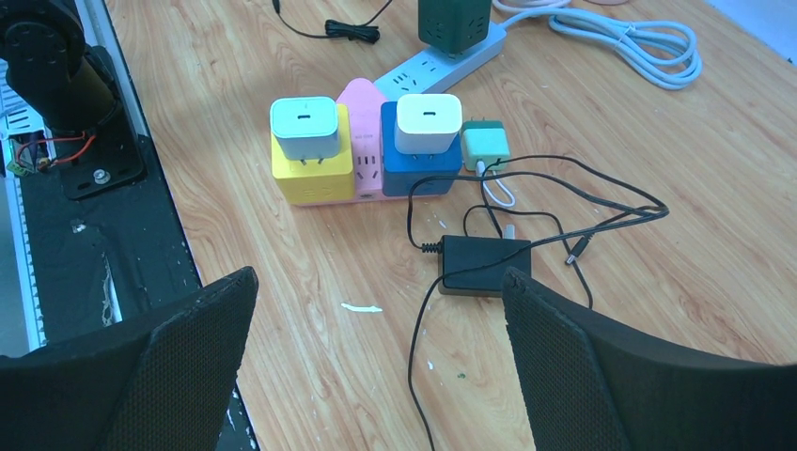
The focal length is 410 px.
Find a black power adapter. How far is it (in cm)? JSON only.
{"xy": [469, 253], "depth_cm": 32.4}
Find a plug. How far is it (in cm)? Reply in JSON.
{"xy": [427, 112], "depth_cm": 26.5}
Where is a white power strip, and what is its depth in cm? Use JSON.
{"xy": [432, 70], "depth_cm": 42.8}
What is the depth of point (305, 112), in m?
0.259
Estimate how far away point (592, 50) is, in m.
0.491
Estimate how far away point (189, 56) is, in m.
0.466
